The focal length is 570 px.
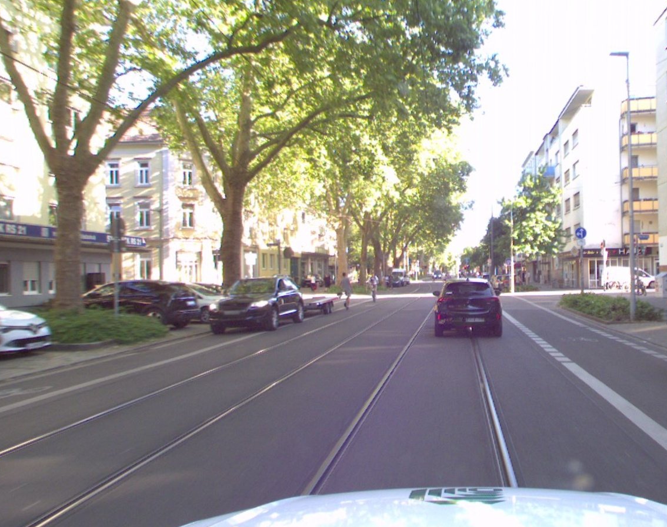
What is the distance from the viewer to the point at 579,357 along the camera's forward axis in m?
9.96

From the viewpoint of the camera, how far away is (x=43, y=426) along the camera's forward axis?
691cm

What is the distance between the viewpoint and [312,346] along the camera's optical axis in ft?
42.6

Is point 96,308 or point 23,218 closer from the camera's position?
point 96,308

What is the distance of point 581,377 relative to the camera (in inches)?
316

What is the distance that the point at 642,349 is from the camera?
1104 cm

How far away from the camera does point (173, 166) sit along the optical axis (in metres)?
50.3

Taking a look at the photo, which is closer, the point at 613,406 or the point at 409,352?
the point at 613,406

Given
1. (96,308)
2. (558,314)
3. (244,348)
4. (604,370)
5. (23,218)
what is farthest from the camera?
(23,218)

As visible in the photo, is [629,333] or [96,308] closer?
[629,333]

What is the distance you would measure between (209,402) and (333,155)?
1010 inches

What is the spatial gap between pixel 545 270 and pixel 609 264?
21.7 meters

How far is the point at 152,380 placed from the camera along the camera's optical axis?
9637 mm

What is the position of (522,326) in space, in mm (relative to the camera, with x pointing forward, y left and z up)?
(16248, -5700, -1876)

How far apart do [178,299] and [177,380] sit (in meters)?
9.87

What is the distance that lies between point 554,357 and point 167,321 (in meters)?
12.8

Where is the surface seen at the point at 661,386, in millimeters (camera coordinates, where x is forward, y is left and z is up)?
(7158, -4553, -1698)

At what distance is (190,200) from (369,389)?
45.3 m

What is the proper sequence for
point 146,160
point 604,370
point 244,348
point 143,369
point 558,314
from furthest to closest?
point 146,160
point 558,314
point 244,348
point 143,369
point 604,370

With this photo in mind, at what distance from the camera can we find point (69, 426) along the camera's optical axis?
6.81 meters

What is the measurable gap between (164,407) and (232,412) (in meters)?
0.94

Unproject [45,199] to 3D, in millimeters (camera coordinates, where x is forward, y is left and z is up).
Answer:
(33192, 14264, 3213)

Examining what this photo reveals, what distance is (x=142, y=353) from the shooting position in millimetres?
14461
